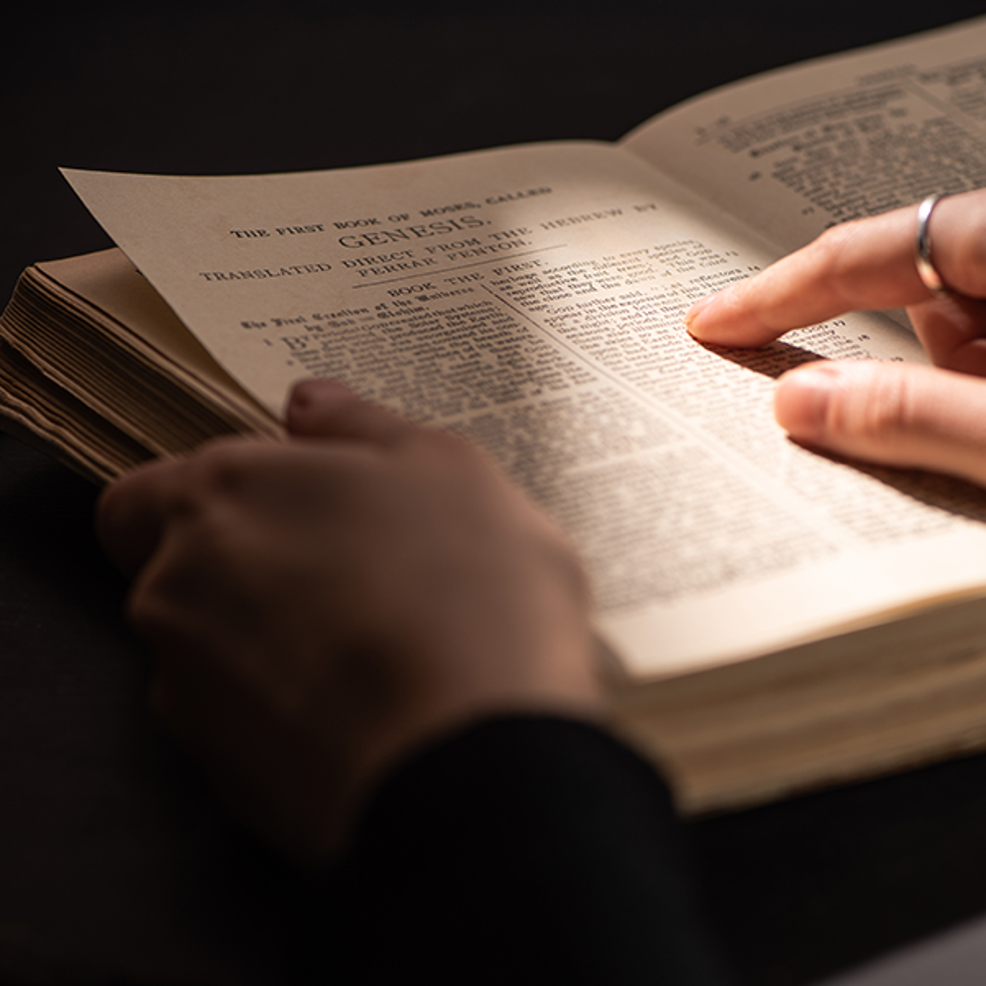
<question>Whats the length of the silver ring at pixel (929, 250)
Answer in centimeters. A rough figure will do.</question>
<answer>2</answer>
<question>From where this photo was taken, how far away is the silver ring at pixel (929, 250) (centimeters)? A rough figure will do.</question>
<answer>36</answer>
